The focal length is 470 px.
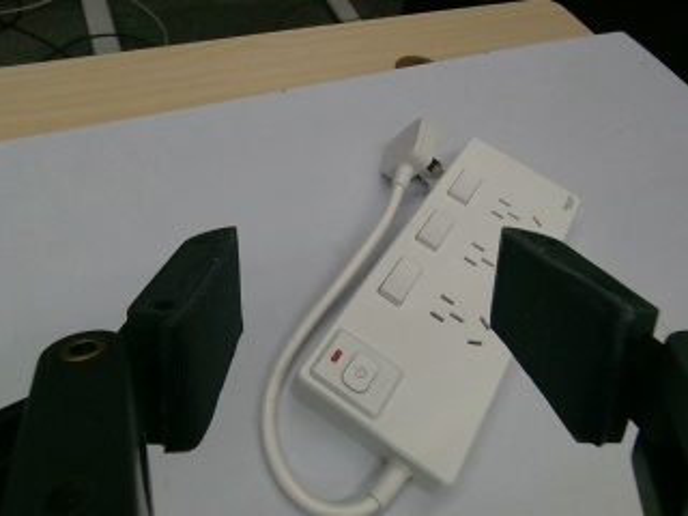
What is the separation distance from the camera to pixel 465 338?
0.24 meters

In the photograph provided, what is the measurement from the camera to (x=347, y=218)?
0.30 meters

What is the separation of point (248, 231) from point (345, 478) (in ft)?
0.49

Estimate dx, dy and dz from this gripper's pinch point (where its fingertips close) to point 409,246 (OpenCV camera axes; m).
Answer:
(0.030, -0.009, 0.157)

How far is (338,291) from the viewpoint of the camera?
259mm

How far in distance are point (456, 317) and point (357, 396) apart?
2.82 inches

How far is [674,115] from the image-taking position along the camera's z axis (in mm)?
438

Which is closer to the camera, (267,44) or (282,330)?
(282,330)

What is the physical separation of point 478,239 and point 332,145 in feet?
0.41

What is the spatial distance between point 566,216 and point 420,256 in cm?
11.2

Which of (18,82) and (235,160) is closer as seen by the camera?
(235,160)

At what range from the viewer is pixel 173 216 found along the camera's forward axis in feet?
0.91

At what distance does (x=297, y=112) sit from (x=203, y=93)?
3.27 inches

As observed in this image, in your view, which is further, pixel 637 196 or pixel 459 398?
pixel 637 196

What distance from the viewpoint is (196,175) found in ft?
0.98

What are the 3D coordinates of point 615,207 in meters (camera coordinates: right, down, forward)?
(0.206, -0.038, 0.355)

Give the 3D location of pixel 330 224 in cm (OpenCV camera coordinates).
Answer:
(-0.9, -2.1, 29.7)

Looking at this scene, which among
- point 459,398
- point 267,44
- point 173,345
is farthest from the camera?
point 267,44

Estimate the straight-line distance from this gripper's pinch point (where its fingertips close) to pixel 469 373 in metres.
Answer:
0.14

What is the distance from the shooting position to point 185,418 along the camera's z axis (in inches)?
2.94

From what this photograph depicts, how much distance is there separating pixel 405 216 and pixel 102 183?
0.628 ft

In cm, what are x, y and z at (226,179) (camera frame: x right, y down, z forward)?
(-7.6, -5.1, 30.1)

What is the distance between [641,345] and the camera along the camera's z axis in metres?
0.07

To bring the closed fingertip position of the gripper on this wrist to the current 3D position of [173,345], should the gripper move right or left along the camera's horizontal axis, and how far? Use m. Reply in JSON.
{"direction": "left", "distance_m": 0.034}

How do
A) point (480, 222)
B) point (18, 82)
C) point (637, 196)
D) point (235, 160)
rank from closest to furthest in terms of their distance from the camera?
point (480, 222)
point (235, 160)
point (18, 82)
point (637, 196)

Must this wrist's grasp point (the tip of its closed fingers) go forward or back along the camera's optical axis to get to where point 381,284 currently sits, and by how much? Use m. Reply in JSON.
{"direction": "forward", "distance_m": 0.137}

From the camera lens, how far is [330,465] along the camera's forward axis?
222 mm
